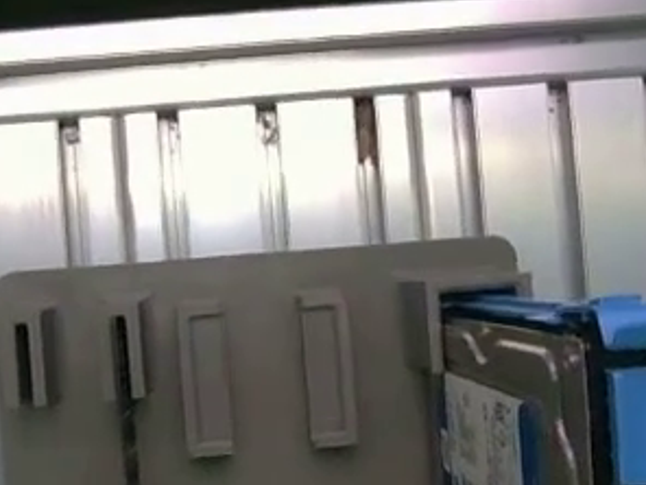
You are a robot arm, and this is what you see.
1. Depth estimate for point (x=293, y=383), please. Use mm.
340 millimeters
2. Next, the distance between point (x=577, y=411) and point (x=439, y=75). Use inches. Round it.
7 inches
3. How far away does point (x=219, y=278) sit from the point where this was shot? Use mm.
339 millimeters
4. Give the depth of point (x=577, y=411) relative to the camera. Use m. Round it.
0.21 meters
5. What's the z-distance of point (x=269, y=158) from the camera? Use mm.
356 millimeters
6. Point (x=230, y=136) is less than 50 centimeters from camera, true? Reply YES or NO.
YES
